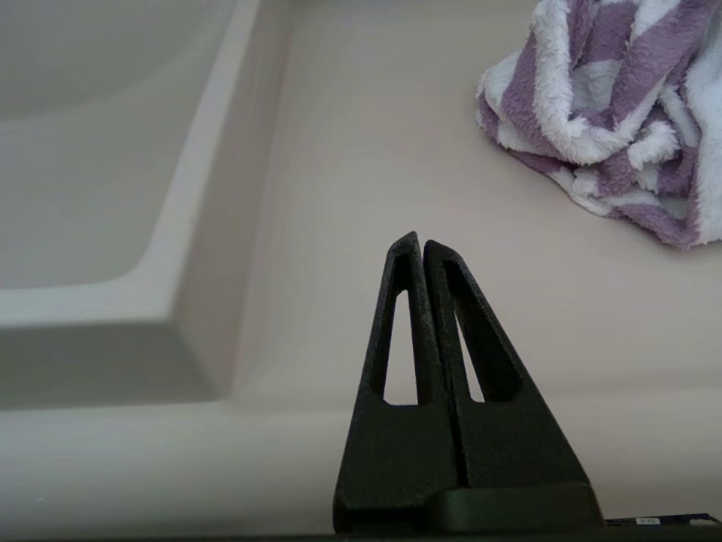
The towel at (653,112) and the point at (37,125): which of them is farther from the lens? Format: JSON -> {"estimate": "point at (37,125)"}
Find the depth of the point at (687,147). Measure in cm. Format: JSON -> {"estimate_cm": 20.2}
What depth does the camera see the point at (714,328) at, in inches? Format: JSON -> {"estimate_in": 7.6}
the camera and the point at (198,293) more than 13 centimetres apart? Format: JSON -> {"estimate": true}
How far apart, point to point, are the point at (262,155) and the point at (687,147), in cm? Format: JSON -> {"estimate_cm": 21.2}
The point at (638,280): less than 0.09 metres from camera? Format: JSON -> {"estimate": false}
